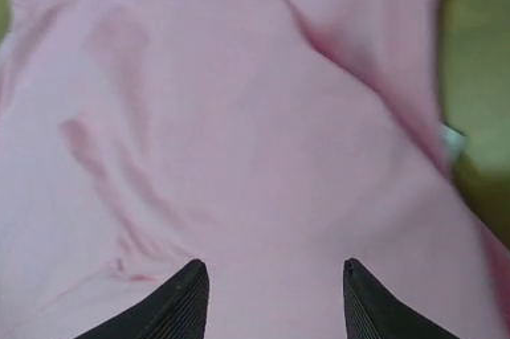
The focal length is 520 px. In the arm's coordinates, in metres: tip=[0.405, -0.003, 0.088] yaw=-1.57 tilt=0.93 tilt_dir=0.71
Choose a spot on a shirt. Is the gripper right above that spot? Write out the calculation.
Shirt: pixel (198, 121)
Going straight down, the gripper lands at: (399, 222)
Error right in the image ≈ -0.115 m
Error up in the image ≈ 0.036 m
Image right, in the arm's axes = (cos(yaw), sin(yaw)) = (cos(-1.57), sin(-1.57)) = (0.001, -1.000)
Image up, in the arm's axes = (-sin(yaw), cos(yaw)) = (1.000, 0.001)
Move = error right × image right + error up × image up = -0.115 × (0.001, -1.000) + 0.036 × (1.000, 0.001) = (0.036, 0.115) m
New position = tip + move = (0.405, -0.003) + (0.036, 0.115) = (0.441, 0.112) m
Distance to move = √(0.036² + 0.115²) = 0.121 m
Lined up (within 0.02 m)? 0.121 ≥ 0.02, so no
